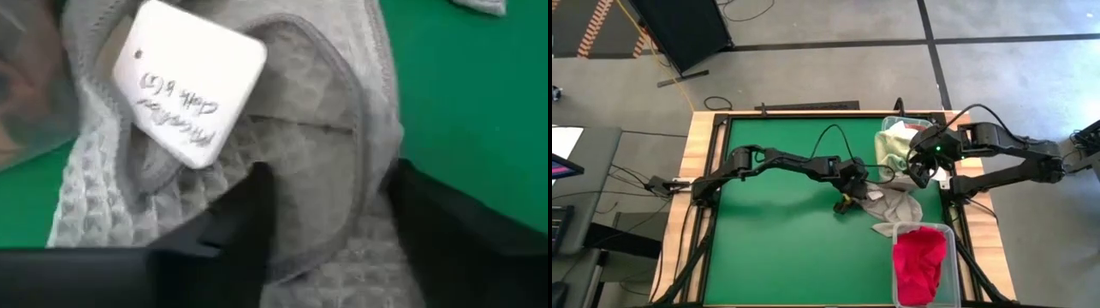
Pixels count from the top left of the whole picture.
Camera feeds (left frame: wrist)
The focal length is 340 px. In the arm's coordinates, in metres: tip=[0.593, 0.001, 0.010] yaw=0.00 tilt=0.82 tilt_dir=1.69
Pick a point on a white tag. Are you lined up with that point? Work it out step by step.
White tag: pixel (186, 81)
Spot straight below the gripper: (331, 182)
Gap right in the picture ≈ -0.043 m
Gap up in the picture ≈ 0.026 m
Picture right, in the arm's axes = (cos(yaw), sin(yaw)) = (cos(0.00), sin(0.00)) = (1.000, 0.000)
Picture up, in the arm's axes = (-sin(yaw), cos(yaw)) = (0.000, 1.000)
Move = gap right × picture right + gap up × picture up = -0.043 × (1.000, 0.000) + 0.026 × (0.000, 1.000) = (-0.043, 0.026) m
Goal = tip + move = (0.593, 0.001) + (-0.043, 0.026) = (0.550, 0.027) m
Distance to move = √((-0.043)² + 0.026²) = 0.050 m
Lined up (within 0.02 m)? 0.050 ≥ 0.02, so no
